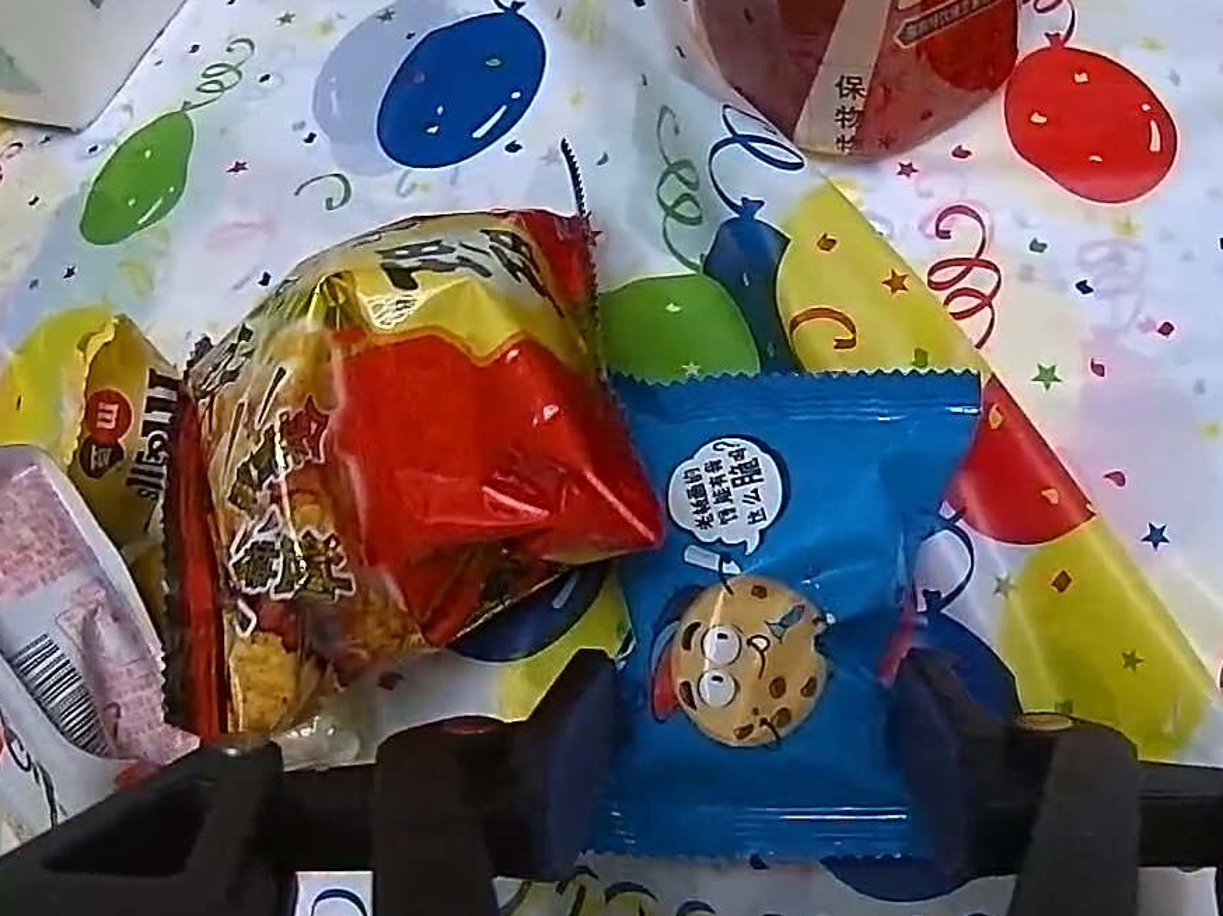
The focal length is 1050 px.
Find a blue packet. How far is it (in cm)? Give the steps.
Position in the image: (769, 607)
Edges: (772, 858), (798, 372)
Apparent size = √((798 − 772)² + (858 − 372)²) = 487 px
Actual size ≈ 8.0 cm
Distance = focal length × actual size / apparent size = 1050 × 8.0 / 487 = 17.2 cm
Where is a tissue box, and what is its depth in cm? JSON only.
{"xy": [14, 0], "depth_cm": 22.1}
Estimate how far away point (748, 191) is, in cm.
20.7
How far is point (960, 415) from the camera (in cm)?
17.4
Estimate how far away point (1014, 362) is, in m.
0.21
